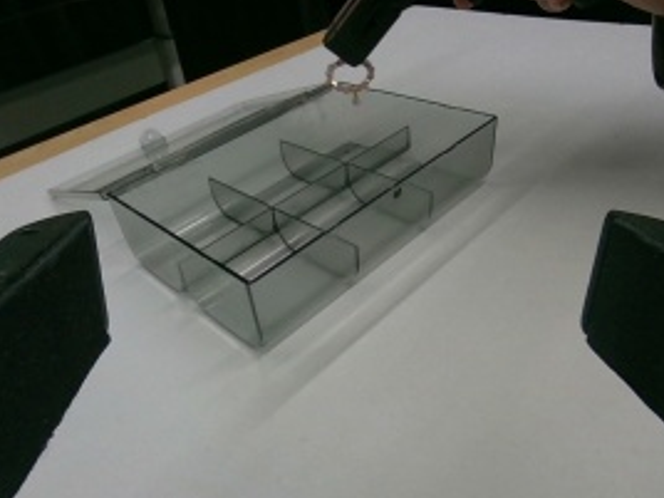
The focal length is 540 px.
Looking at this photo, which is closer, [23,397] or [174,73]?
[23,397]

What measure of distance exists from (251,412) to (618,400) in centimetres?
13.8

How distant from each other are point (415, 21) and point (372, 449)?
23.24 inches

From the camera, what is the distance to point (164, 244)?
251 millimetres

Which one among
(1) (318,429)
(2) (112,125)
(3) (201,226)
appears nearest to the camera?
(1) (318,429)

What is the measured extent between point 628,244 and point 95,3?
1.820 m

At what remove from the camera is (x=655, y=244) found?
3.19 inches

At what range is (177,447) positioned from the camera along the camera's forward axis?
0.201 m

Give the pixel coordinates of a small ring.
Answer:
(348, 78)

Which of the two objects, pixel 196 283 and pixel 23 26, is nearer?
pixel 196 283

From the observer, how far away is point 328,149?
15.29 inches

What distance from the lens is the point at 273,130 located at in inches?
13.76

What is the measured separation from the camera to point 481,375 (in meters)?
0.217

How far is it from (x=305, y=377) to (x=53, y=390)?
0.153 m

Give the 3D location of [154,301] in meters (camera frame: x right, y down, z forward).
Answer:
(-0.093, 0.027, 0.275)

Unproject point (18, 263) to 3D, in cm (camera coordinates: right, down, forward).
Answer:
(-4.4, 0.2, 7.3)

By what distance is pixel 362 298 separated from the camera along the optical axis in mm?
261

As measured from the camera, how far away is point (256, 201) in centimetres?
29.7
